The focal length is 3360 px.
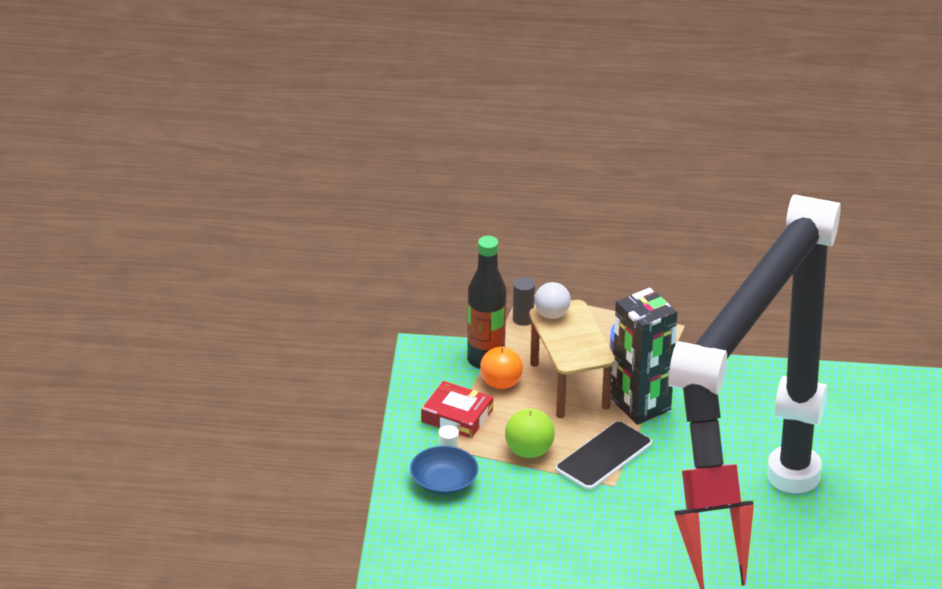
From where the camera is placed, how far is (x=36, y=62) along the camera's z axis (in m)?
7.592

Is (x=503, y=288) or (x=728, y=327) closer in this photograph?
(x=728, y=327)

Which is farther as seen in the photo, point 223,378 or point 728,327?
point 223,378

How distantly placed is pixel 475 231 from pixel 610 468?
2.060 meters

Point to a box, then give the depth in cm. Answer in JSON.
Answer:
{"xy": [457, 408], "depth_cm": 518.2}

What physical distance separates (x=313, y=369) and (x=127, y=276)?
497mm

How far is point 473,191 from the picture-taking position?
7.232 metres

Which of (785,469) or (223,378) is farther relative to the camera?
(223,378)

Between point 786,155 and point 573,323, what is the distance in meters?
2.207

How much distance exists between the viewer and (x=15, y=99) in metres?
7.480

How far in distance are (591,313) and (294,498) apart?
4.446ft

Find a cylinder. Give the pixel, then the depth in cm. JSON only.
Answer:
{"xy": [448, 436], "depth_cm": 513.0}

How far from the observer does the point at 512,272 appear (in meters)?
7.011

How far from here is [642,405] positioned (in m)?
5.181

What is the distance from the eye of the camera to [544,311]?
5212 mm

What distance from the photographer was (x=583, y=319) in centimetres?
524.0

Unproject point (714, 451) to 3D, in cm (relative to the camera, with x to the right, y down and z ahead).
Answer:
(32.9, 21.2, 454.0)

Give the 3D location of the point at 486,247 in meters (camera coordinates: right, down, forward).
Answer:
(0.024, -0.073, 5.171)

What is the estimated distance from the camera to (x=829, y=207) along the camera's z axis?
472.3cm
